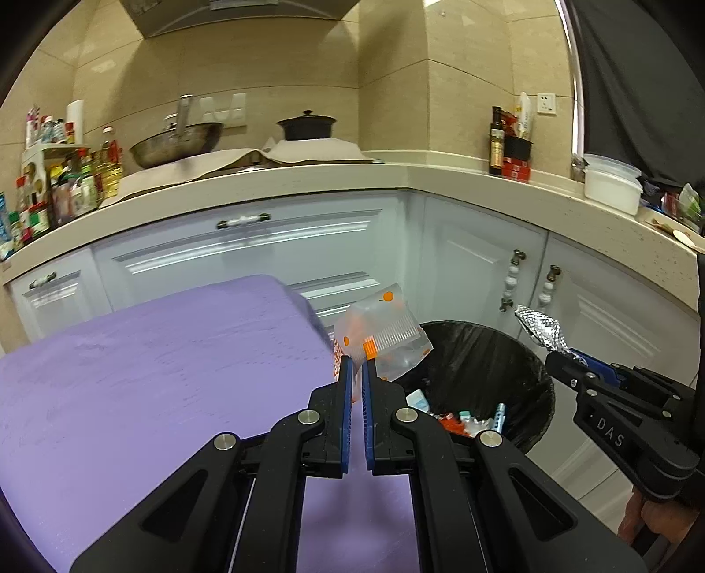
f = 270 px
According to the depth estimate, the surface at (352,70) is eighty-nine centimetres from the camera.
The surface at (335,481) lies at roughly fifteen centimetres from the camera.
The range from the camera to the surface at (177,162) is fifty-four centimetres.
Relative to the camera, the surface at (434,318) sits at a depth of seventy centimetres.
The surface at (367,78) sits eighty-six centimetres from the camera.
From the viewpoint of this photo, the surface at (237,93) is seventy-six centimetres away.
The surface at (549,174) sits seventy-one centimetres from the camera.
